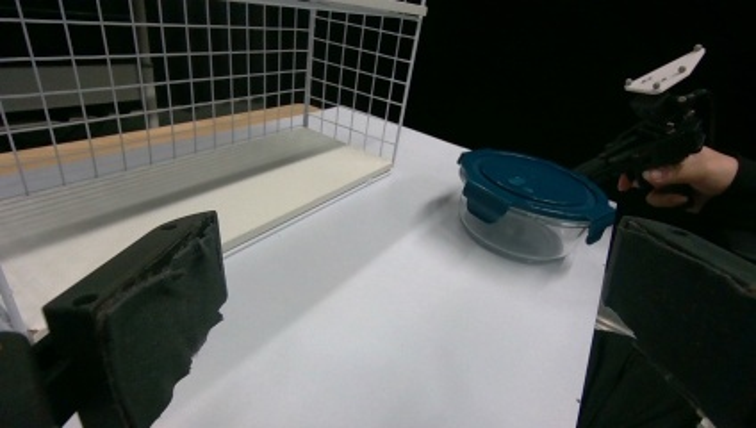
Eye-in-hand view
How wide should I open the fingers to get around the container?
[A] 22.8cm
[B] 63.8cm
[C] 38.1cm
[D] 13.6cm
D
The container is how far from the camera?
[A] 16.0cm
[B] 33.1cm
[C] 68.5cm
B
